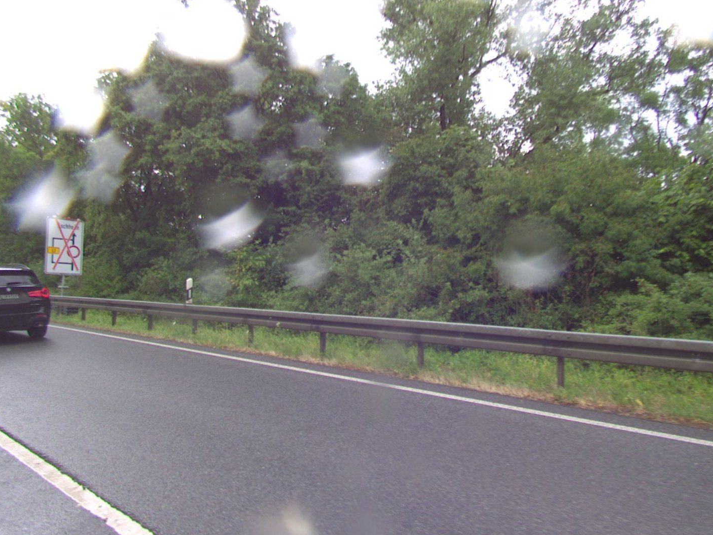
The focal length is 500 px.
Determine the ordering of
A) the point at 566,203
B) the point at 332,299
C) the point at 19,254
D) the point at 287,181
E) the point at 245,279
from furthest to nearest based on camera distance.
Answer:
the point at 19,254, the point at 287,181, the point at 245,279, the point at 332,299, the point at 566,203

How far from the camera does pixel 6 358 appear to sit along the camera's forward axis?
337 inches

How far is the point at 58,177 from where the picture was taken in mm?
26720

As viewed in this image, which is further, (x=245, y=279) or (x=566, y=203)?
(x=245, y=279)

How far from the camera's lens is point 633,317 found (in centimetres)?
795

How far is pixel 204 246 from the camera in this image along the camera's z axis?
15985 mm

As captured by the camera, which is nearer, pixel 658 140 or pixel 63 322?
pixel 63 322

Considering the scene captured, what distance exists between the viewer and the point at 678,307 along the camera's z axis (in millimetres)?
7440

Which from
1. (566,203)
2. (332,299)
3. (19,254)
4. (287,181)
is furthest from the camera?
(19,254)

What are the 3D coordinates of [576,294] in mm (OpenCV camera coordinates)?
(3867, 463, 8944)

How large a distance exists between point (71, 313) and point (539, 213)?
911cm

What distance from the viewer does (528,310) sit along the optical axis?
885 cm

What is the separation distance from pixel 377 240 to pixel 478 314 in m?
3.47

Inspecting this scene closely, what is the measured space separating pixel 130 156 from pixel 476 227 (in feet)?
45.8

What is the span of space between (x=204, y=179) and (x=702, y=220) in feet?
43.4

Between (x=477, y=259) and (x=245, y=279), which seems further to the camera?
(x=245, y=279)

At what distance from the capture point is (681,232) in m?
8.02

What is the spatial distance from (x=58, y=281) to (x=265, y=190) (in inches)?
303

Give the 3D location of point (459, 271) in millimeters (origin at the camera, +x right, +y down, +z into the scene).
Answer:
(1821, 75, 8891)

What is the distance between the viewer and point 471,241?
9064mm

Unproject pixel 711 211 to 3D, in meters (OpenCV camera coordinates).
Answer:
(5.47, -0.83, 7.87)

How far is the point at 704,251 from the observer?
8.59 meters

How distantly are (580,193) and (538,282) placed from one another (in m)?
1.59
